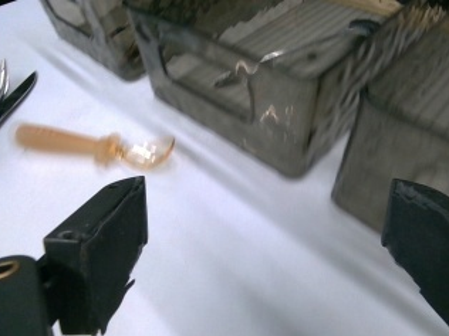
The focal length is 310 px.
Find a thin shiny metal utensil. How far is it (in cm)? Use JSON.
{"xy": [145, 155], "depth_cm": 21.9}
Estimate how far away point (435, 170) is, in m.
0.116
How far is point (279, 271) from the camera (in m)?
0.159
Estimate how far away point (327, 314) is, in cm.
14.4
